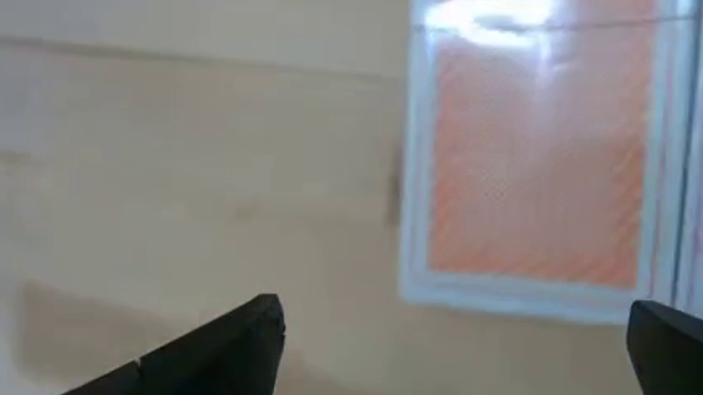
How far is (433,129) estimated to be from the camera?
140 millimetres

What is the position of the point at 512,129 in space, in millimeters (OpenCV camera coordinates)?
(41, -17, 131)

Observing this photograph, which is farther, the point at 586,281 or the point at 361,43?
the point at 361,43

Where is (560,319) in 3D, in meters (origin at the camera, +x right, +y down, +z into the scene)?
(0.057, 0.033, 0.139)

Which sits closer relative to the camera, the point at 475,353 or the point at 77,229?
the point at 475,353

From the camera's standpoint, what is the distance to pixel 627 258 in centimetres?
11.8

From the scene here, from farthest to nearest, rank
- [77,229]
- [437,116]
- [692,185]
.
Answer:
[77,229] > [437,116] > [692,185]

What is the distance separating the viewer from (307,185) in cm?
17.2

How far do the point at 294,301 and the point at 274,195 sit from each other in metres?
0.035

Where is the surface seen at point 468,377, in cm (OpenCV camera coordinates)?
(3.5, 5.3, 15.2)

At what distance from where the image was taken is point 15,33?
22.2cm

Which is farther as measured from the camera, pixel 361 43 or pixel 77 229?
pixel 77 229

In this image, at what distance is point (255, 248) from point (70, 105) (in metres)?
0.094

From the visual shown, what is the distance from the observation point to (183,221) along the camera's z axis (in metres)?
0.192

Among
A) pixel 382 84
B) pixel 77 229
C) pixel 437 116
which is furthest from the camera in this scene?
pixel 77 229

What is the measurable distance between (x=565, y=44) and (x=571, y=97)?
0.48 inches

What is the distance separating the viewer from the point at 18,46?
0.221m

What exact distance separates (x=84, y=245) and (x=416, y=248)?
0.452ft

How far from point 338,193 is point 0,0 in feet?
0.526

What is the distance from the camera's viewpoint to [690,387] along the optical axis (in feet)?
0.261

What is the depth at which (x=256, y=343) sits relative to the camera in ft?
0.304

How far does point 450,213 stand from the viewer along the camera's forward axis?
137mm
